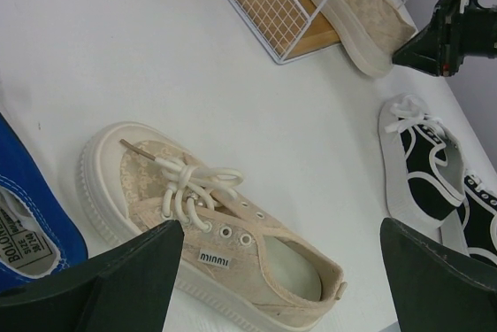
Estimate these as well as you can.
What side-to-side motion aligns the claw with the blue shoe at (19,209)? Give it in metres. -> 0.17 metres left
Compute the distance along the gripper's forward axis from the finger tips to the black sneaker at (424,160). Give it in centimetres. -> 23 centimetres
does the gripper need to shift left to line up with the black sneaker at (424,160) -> no
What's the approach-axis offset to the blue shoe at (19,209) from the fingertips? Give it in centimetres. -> 5 centimetres
